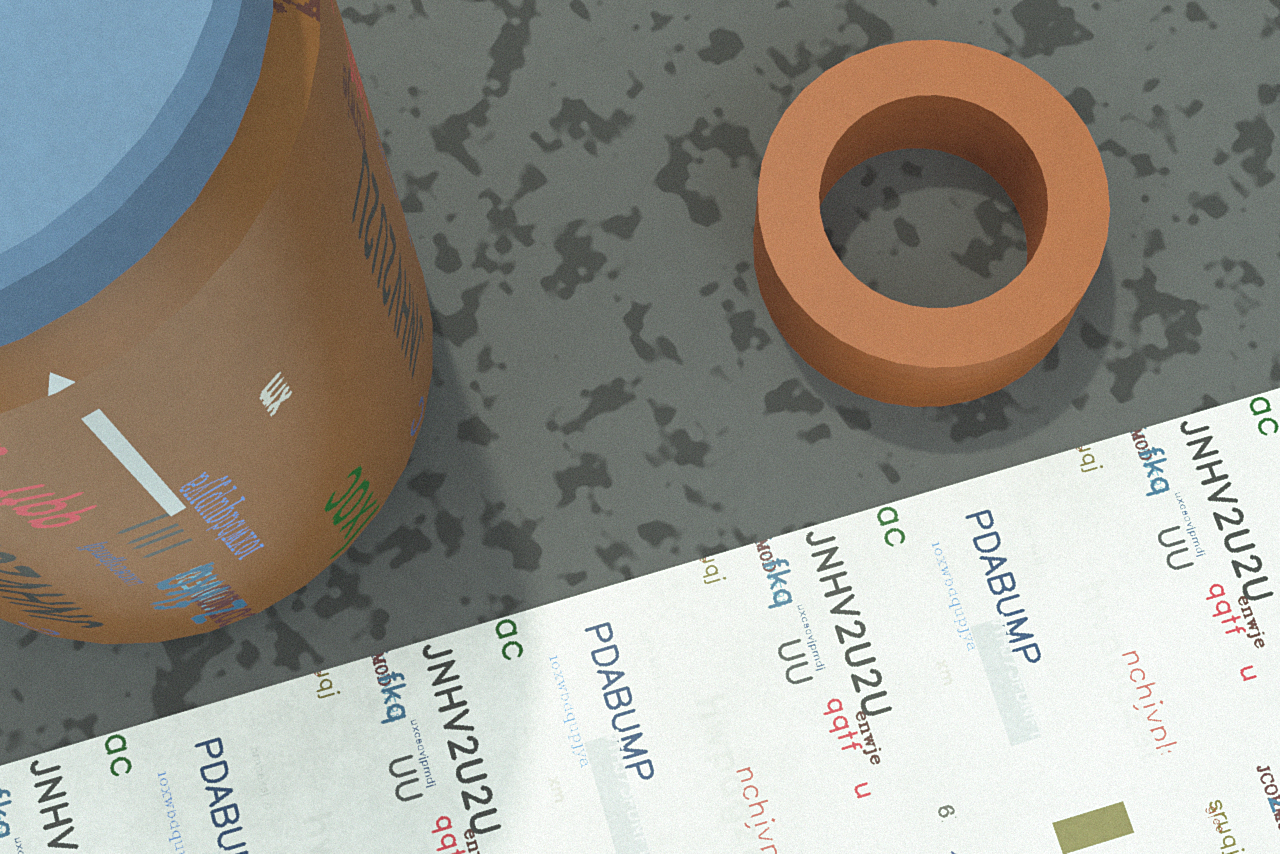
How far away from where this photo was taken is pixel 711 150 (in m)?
0.33

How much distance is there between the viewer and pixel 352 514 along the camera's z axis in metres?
0.30

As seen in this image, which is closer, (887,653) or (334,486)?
(334,486)

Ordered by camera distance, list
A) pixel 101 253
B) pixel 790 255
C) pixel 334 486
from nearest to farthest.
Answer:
pixel 101 253
pixel 334 486
pixel 790 255

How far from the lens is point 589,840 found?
30.4 centimetres

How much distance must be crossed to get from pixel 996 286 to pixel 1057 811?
0.08 meters

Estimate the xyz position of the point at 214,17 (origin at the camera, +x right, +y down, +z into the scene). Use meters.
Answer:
(-0.038, -0.036, 0.195)

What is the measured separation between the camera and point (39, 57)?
194 millimetres

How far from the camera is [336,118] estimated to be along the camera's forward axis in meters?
0.23

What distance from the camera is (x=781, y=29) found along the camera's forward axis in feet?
1.11

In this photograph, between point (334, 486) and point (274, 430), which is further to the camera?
point (334, 486)

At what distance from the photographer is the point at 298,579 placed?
304 mm

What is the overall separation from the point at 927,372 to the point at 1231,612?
5.6cm

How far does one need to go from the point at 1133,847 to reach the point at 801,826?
4.5 centimetres

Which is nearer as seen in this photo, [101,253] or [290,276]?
[101,253]

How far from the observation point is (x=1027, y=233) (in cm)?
32.6

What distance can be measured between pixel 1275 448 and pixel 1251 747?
0.04 m

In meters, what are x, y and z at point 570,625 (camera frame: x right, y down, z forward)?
(-0.010, 0.028, 0.312)

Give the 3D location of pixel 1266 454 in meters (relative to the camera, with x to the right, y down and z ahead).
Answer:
(0.090, 0.004, 0.318)

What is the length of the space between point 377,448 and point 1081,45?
0.13 metres

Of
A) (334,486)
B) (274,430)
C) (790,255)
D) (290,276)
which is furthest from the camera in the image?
(790,255)

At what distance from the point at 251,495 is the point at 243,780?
0.06 meters

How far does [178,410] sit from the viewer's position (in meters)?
0.23
